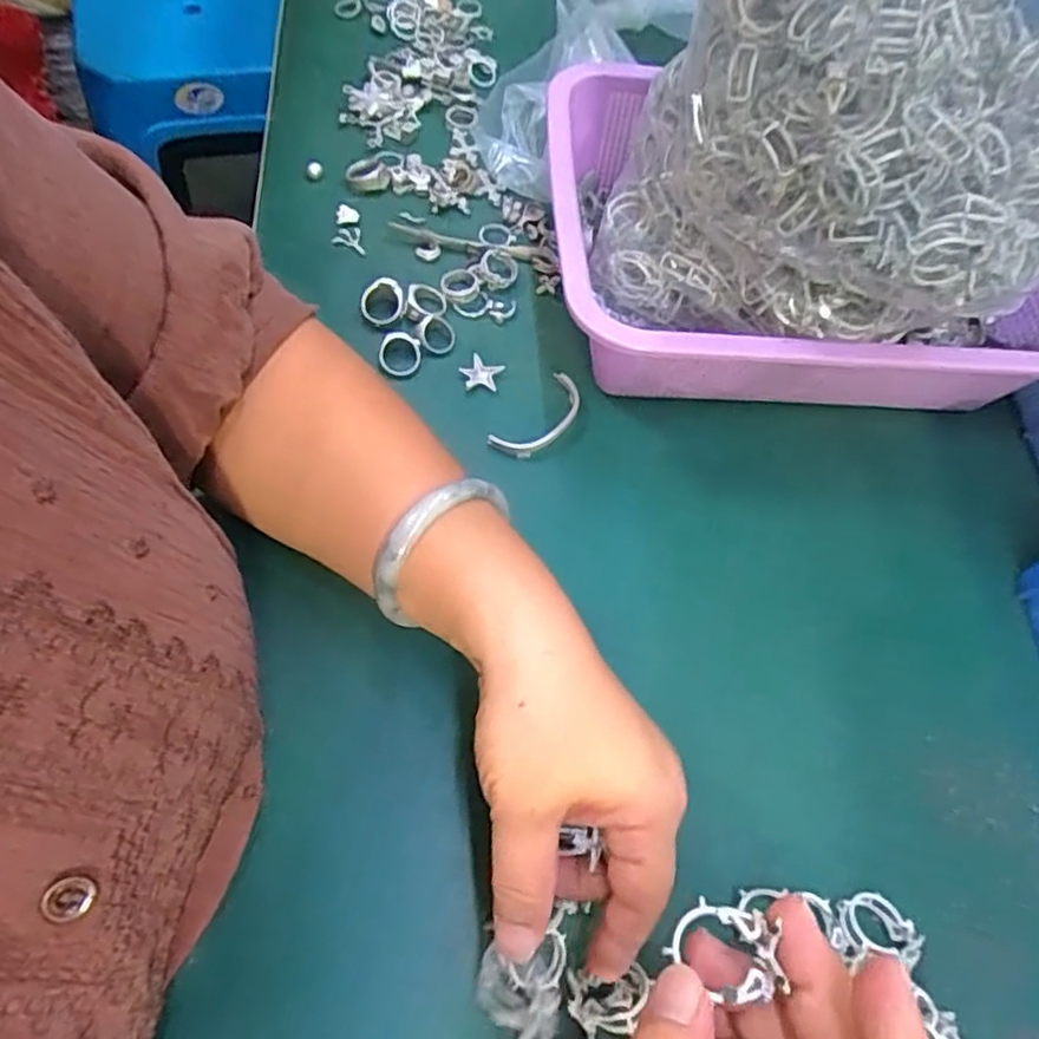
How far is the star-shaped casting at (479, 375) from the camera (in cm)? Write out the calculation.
Edges: (459, 370), (496, 388)
Actual span ≈ 2.4 cm
Apparent span = √((496 − 459)² + (388 − 370)²) = 41 px
Focal length ≈ 730 px
Distance = focal length × actual span ÷ apparent span = 730 × 2.4 ÷ 41 = 42.7 cm
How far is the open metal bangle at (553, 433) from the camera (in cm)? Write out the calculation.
Edges: (500, 452), (575, 383)
Actual span ≈ 5.7 cm
Apparent span = √((575 − 500)² + (452 − 383)²) = 102 px
Distance = focal length × actual span ÷ apparent span = 730 × 5.7 ÷ 102 = 40.8 cm
